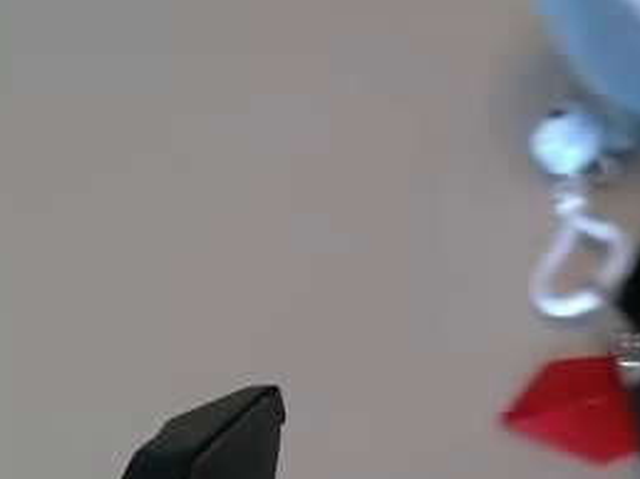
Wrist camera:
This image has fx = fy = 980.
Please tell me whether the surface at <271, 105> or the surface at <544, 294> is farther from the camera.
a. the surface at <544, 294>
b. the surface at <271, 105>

b.

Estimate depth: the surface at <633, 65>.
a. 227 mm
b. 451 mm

a.

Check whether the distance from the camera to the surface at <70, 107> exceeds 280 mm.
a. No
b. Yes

b.

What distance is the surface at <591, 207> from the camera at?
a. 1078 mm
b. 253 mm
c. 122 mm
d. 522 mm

b.

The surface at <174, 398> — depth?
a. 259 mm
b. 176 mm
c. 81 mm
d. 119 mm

a.

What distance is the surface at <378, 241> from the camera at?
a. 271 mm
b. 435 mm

a.

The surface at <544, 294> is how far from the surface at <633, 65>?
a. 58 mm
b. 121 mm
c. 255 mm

a.

